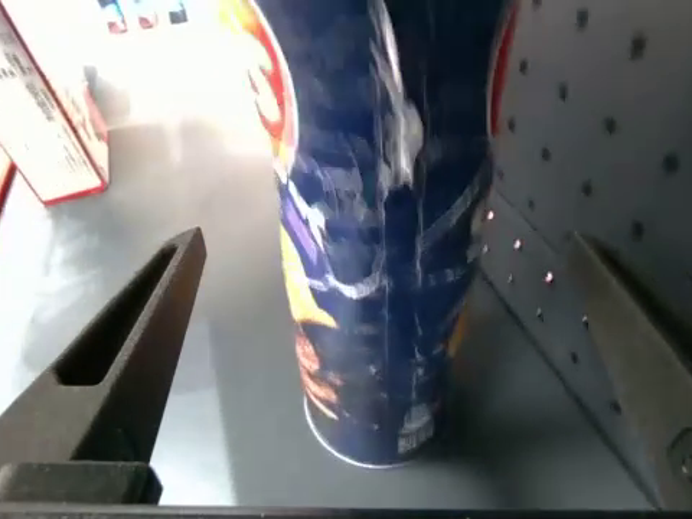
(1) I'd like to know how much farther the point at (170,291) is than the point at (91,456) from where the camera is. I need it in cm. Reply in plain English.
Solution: Measured from the camera, the point at (170,291) sits behind the point at (91,456) by 3.0 cm.
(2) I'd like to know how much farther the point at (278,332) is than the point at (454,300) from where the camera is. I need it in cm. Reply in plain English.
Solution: Measured from the camera, the point at (278,332) sits behind the point at (454,300) by 10.6 cm.
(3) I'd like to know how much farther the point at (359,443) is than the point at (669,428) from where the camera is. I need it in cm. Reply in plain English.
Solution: Measured from the camera, the point at (359,443) sits behind the point at (669,428) by 10.5 cm.
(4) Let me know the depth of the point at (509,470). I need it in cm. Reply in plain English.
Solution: As far as I can tell, the point at (509,470) is 19.0 cm from the camera.
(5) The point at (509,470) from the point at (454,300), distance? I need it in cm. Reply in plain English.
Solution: The vector from the point at (509,470) to the point at (454,300) has a length of 9.6 cm.
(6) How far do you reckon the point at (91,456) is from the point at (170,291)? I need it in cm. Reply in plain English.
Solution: Taking depth into account, the point at (91,456) and the point at (170,291) are 3.7 cm apart.
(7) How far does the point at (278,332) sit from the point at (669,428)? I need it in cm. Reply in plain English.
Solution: The point at (669,428) and the point at (278,332) are 18.8 cm apart.
